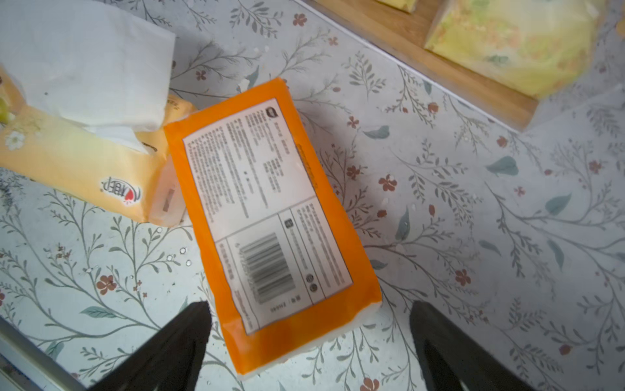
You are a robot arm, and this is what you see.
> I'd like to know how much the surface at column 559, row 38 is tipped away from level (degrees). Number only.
32
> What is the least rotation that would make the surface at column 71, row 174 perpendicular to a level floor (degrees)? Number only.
73
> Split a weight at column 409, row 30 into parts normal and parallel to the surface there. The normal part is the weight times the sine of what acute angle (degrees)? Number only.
89
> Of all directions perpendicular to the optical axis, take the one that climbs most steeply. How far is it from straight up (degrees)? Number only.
80
